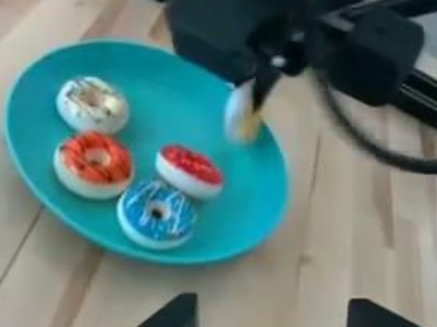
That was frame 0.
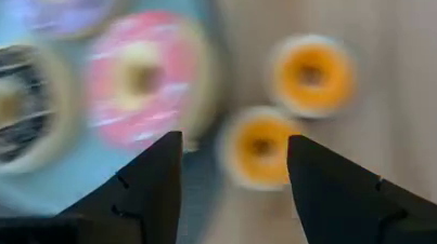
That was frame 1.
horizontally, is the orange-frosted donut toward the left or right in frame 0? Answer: Left.
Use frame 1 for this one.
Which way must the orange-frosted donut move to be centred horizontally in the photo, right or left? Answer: Left.
